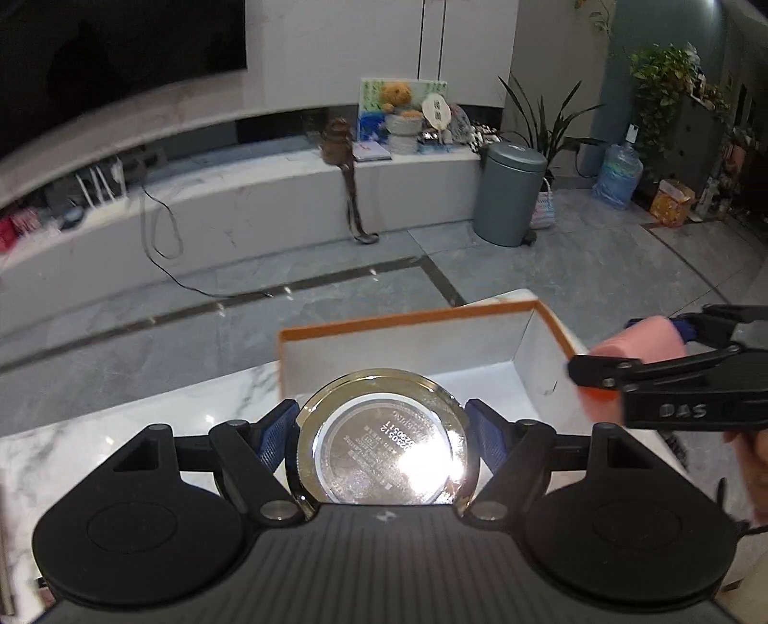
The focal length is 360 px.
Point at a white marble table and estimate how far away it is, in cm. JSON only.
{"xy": [144, 413], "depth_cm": 37.5}
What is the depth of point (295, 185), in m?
1.162
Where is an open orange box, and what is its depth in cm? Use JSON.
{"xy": [408, 319], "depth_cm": 37.0}
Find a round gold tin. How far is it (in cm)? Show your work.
Position in the image: (384, 439)
Endpoints: (299, 436), (470, 437)
Apparent size = sqrt((470 - 299)^2 + (437 - 436)^2) = 171 px
True size: about 6.1 cm
Depth = focal length * true size / apparent size = 360 * 6.1 / 171 = 12.8 cm
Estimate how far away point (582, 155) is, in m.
1.890
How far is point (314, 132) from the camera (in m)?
1.388
